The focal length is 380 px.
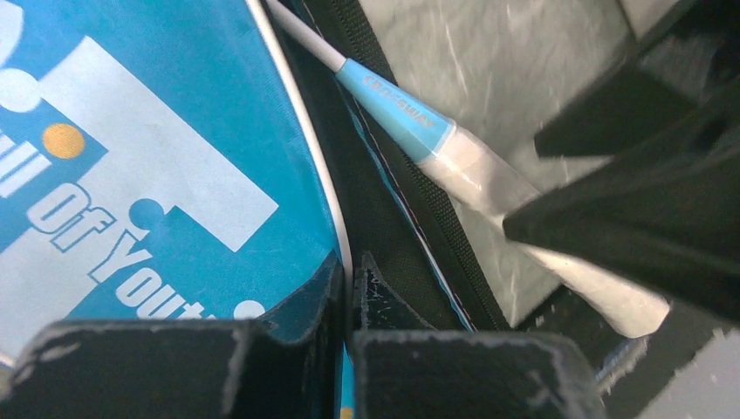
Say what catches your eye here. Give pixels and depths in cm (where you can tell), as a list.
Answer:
- light-blue cone (397, 113): 14.5 cm
- white piping (346, 284)

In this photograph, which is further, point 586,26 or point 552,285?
point 552,285

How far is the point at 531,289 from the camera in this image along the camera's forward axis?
206 millimetres

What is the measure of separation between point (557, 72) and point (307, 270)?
0.505 feet

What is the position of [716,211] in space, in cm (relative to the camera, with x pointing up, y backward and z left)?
(0.0, -9.7, -9.0)

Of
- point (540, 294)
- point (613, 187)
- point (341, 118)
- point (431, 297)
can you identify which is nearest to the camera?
point (613, 187)

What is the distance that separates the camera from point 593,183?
0.111 m

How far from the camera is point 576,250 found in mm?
132

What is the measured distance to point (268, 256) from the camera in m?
0.148

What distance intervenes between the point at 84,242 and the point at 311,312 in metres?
0.104

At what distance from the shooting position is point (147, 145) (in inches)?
5.29

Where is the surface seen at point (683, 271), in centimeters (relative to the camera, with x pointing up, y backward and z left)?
(-1.8, -11.2, -9.5)

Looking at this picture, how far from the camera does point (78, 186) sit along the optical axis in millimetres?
131

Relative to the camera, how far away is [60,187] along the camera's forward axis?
0.130 metres

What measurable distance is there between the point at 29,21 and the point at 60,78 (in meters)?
0.018

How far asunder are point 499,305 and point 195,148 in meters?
0.165

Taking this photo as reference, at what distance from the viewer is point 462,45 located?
0.556ft

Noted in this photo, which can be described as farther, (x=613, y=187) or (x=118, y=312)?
(x=118, y=312)
